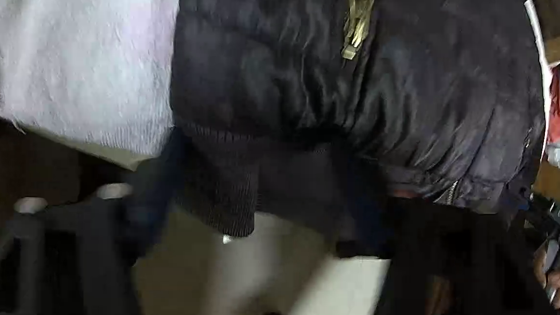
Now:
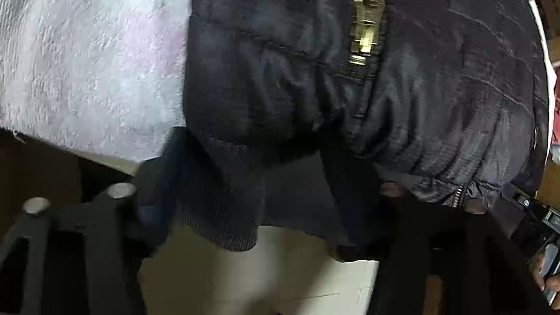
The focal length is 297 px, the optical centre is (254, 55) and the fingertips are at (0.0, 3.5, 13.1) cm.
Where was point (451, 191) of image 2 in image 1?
[445, 186]
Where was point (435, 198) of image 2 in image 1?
[429, 193]
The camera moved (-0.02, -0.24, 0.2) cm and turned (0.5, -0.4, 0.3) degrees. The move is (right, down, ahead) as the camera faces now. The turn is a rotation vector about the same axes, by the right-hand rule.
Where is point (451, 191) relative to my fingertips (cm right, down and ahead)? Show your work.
Match in image 1: (445, 186)
Lens distortion: too large to triangulate
Depth by eye ≈ 14.0 cm
Right of the camera ≈ 12.2 cm
Down from the camera ≈ 8.5 cm
From the fingertips = (right, down, depth) − fingertips = (12.2, 8.5, 14.0) − (0.0, 3.5, 13.1) = (12.2, 5.0, 0.9) cm
If I closed now, would that point be between the fingertips? no
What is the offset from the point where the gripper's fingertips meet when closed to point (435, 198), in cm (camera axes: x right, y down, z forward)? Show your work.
Match in image 1: (429, 193)
Lens distortion: too large to triangulate
Depth by eye ≈ 13.9 cm
Right of the camera ≈ 10.8 cm
Down from the camera ≈ 8.6 cm
From the fingertips = (right, down, depth) − fingertips = (10.8, 8.6, 13.9) − (0.0, 3.5, 13.1) = (10.8, 5.1, 0.8) cm
If I closed now, would that point be between the fingertips? no
